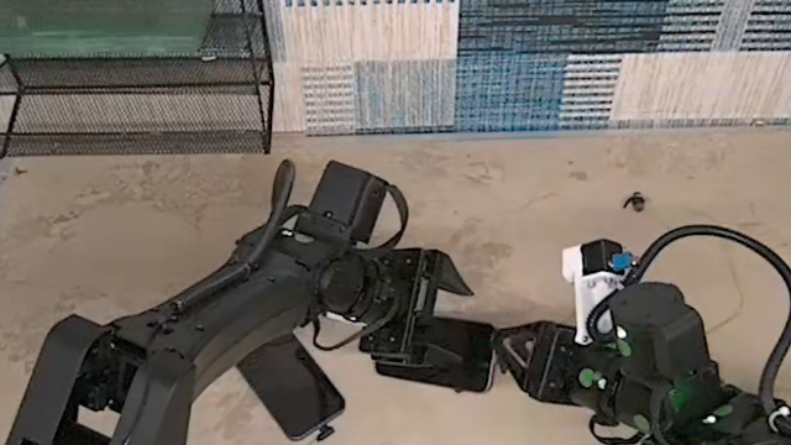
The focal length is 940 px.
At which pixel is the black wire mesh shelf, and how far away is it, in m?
(100, 10), 1.093 m
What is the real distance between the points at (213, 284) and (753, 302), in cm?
68.4
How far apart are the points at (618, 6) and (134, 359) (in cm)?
78.8
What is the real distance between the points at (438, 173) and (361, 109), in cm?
13.7
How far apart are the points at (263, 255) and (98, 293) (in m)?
0.46
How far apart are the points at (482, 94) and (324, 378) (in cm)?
44.6
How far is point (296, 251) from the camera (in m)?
0.73
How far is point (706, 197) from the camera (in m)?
1.18
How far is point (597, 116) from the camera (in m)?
1.26
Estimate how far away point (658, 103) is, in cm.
125.3
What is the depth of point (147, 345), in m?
0.56
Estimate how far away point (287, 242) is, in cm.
74.1
